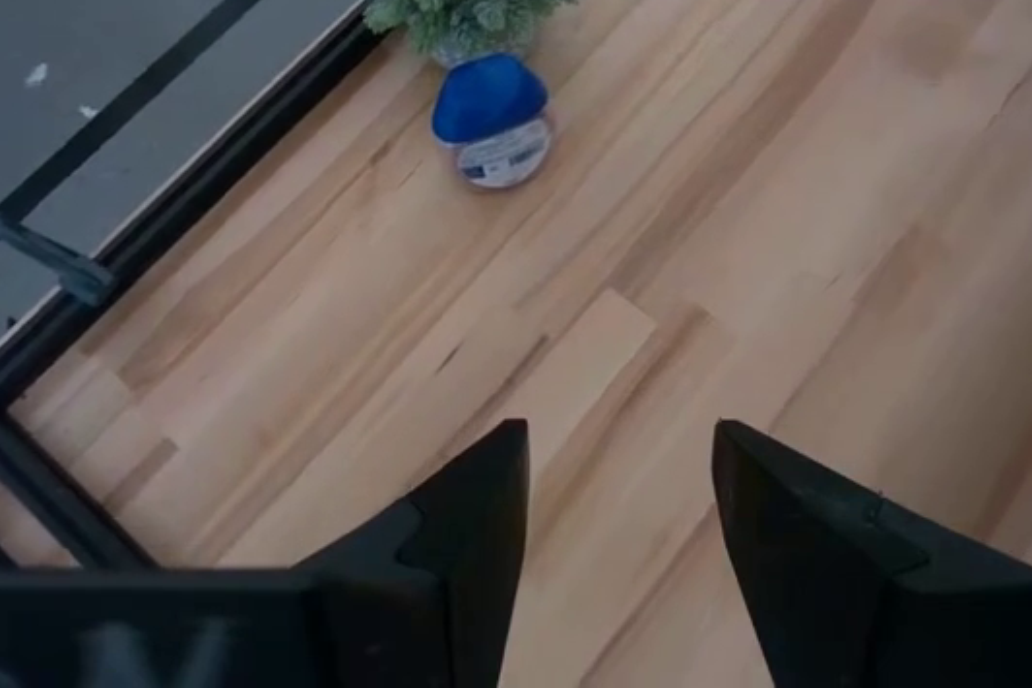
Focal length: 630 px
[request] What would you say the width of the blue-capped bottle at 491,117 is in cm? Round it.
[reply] 7 centimetres.
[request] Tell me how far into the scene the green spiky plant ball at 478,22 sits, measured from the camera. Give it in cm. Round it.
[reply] 37 centimetres.
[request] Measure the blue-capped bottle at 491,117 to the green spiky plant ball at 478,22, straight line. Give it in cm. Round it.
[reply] 6 centimetres.
